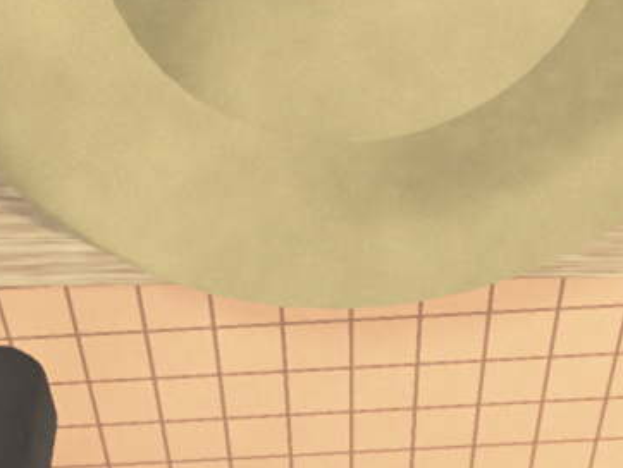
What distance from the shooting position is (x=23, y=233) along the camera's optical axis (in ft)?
1.086

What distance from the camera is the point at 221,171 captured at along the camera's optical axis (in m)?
0.309

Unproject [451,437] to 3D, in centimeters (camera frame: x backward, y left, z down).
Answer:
(-41.2, -5.6, 8.2)

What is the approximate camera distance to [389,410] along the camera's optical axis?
399mm

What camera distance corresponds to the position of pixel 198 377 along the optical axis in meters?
0.382

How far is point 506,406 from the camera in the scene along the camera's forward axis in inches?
15.81

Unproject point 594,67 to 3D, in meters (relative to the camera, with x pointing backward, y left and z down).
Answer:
(-0.295, -0.081, -0.047)

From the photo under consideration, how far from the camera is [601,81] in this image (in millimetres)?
297

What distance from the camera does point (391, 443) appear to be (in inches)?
16.22

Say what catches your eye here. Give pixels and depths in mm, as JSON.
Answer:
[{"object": "plate", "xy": [355, 0], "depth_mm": 282}]

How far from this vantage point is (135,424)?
39.7 centimetres
